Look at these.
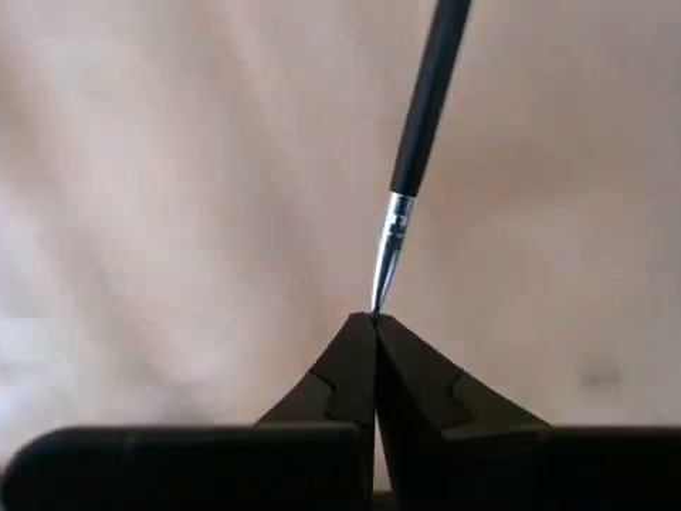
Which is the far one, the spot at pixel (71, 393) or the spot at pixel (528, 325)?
the spot at pixel (71, 393)
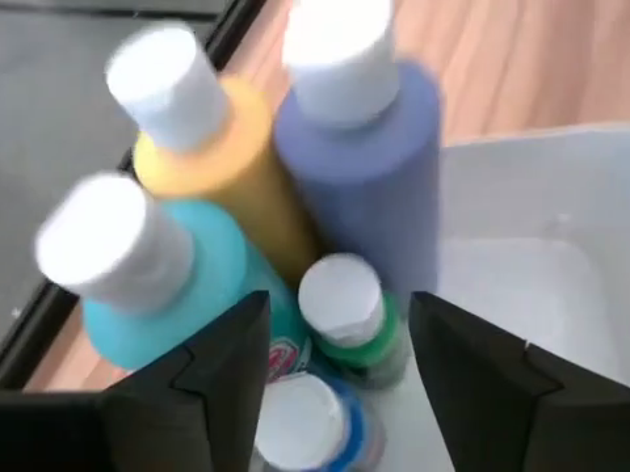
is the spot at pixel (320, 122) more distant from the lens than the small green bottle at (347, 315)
no
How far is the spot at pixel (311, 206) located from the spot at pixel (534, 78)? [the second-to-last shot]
about 3.4 in
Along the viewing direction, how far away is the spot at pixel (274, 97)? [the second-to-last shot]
about 6.4 in
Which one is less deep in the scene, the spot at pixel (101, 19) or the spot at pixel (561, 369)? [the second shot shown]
the spot at pixel (561, 369)
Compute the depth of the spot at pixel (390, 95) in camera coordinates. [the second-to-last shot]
about 5.9 in
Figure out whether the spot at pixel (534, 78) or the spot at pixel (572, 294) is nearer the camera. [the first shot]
the spot at pixel (534, 78)
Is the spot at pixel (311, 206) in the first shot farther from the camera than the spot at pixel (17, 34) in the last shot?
no
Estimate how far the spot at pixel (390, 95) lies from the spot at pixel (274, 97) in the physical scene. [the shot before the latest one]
about 1.7 in
